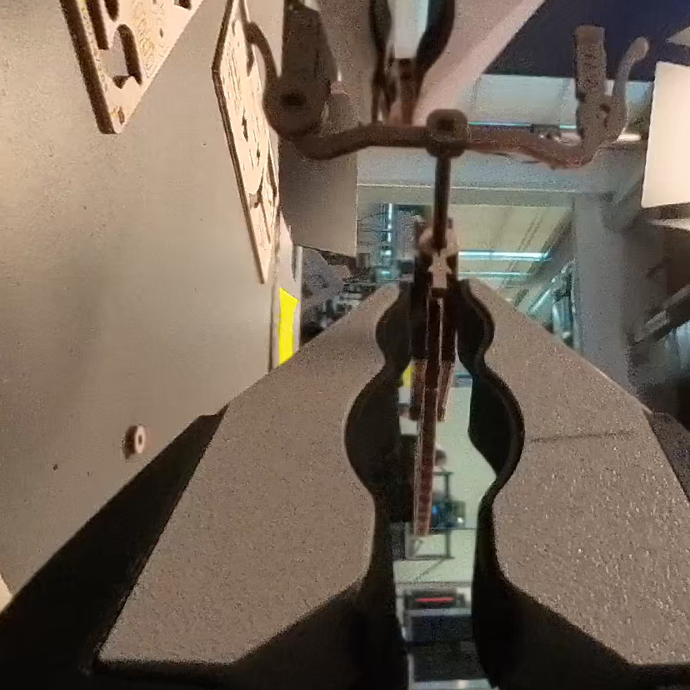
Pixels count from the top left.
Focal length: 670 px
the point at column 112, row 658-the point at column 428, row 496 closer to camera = the point at column 112, row 658
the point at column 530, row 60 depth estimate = 226.8 centimetres
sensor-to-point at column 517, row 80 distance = 481.1 centimetres
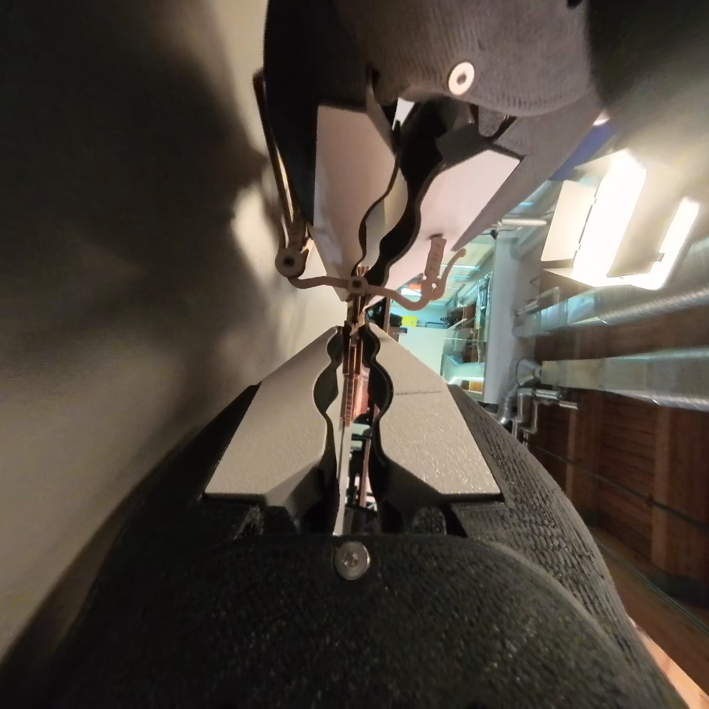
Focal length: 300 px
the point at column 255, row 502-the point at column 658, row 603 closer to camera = the point at column 255, row 502
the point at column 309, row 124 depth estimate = 8.2 centimetres
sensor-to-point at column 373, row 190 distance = 10.0 centimetres
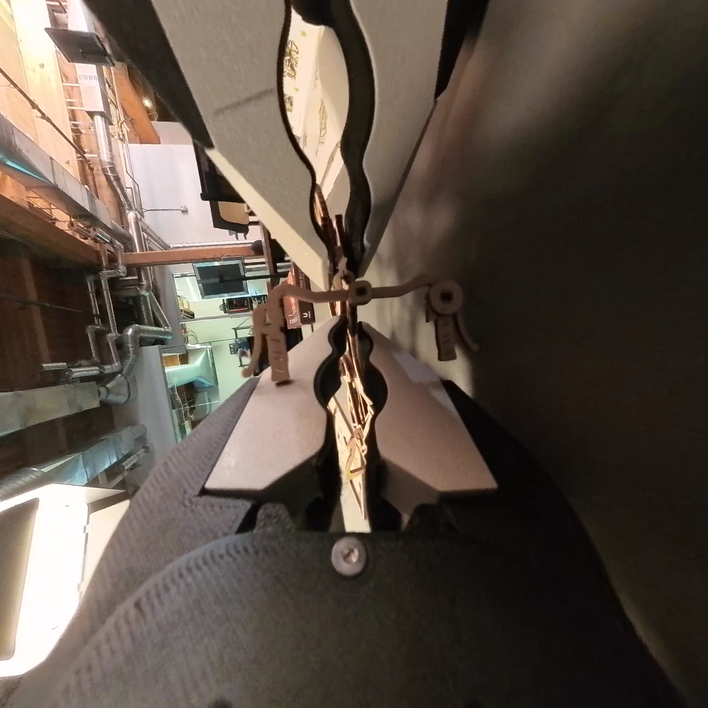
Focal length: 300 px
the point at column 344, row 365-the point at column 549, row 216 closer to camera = the point at column 549, row 216
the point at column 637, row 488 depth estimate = 6.0 centimetres
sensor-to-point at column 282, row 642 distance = 4.1 centimetres
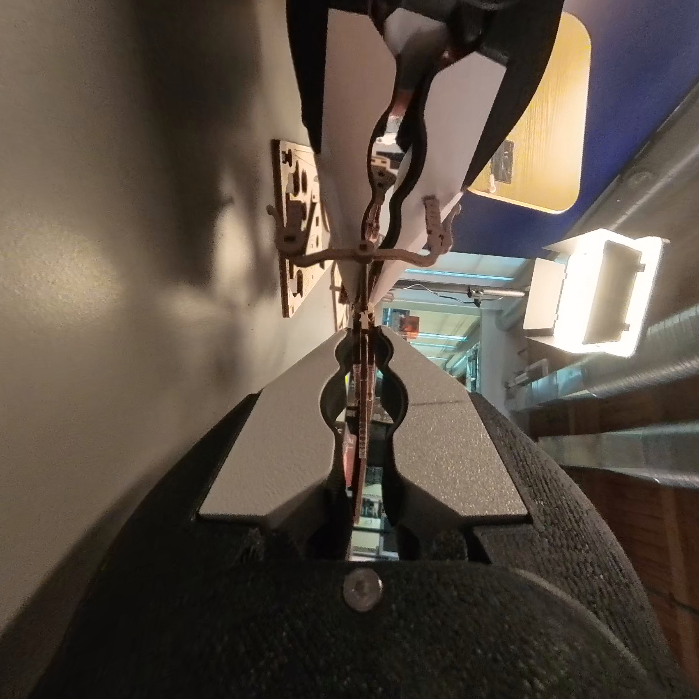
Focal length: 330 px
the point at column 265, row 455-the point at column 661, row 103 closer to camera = the point at column 265, row 455
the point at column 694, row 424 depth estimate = 205.9 centimetres
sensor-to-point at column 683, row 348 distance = 209.4 centimetres
